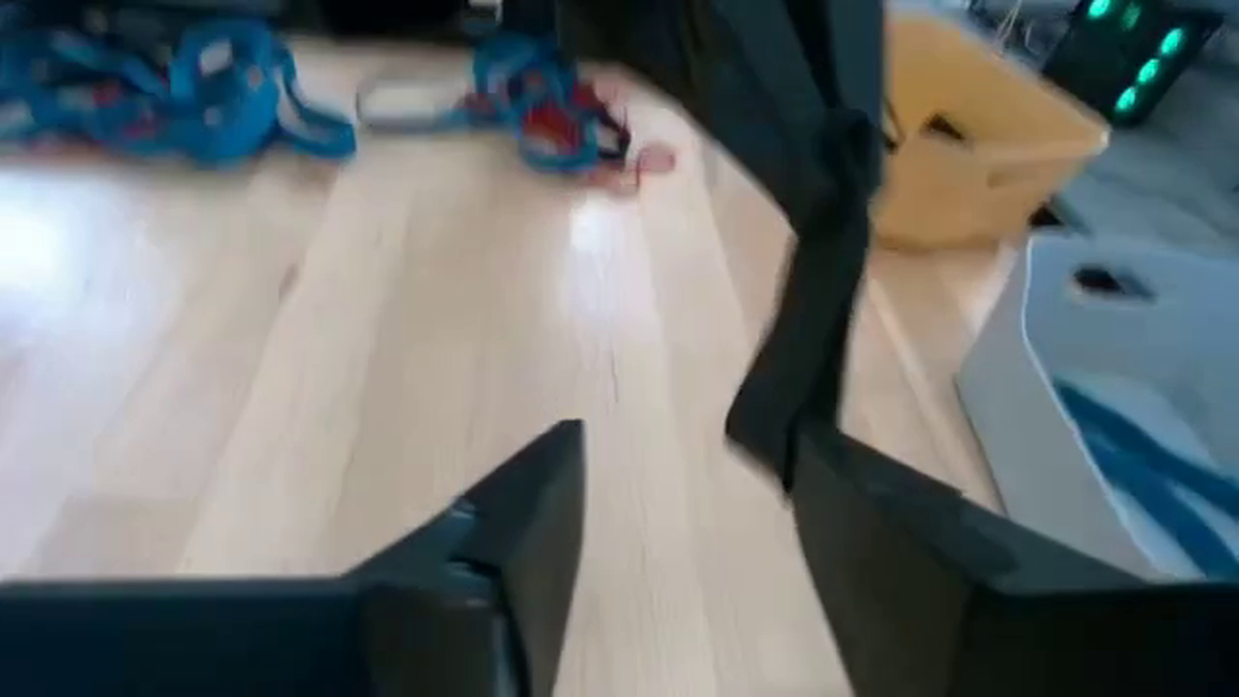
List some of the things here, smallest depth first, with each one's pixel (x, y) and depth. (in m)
1. blue strap: [1133, 461], 0.301 m
2. white plastic bin: [1150, 333], 0.329 m
3. blue strap: [225, 117], 0.377 m
4. yellow plastic bin: [982, 142], 0.460 m
5. black electronic device: [1119, 59], 2.634 m

